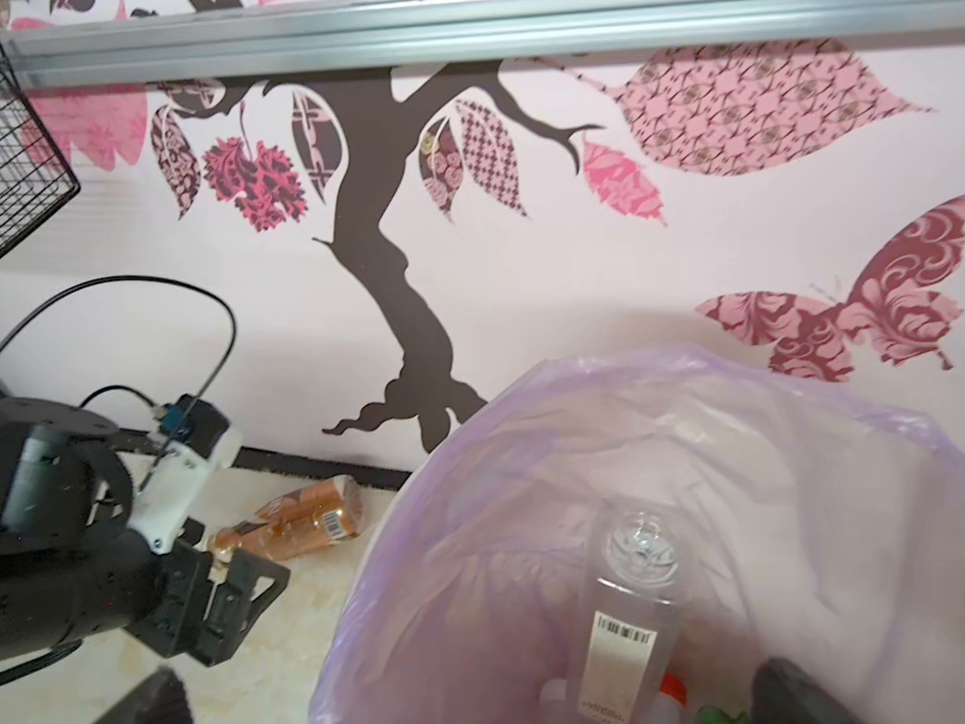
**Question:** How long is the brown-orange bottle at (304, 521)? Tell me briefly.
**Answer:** The physical length of the brown-orange bottle at (304, 521) comes to roughly 122 millimetres.

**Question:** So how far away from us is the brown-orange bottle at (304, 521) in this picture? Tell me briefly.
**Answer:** The camera sees the brown-orange bottle at (304, 521) at a depth of 537 millimetres.

